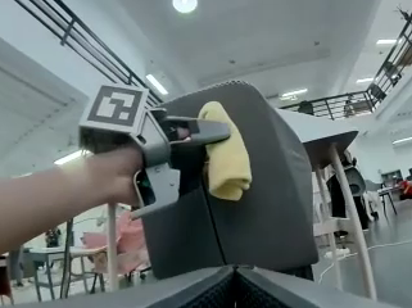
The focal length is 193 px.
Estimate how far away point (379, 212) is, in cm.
349.5
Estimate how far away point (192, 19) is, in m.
4.82
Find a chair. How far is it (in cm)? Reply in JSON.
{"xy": [257, 181], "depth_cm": 37.1}
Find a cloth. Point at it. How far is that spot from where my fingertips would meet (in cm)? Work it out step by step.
Where the fingertips would meet: pixel (224, 260), depth ≈ 10.7 cm
Cloth: pixel (225, 162), depth ≈ 27.9 cm
Forward = object depth - fingertip depth = 27.9 - 10.7 = 17.2 cm
Right of the fingertips ≈ -0.9 cm
Down from the fingertips ≈ -6.3 cm
Total distance = √(forward² + right² + down²) = √(17.2² + (-0.9)² + (-6.3)²) = 18.3 cm
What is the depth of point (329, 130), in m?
0.62
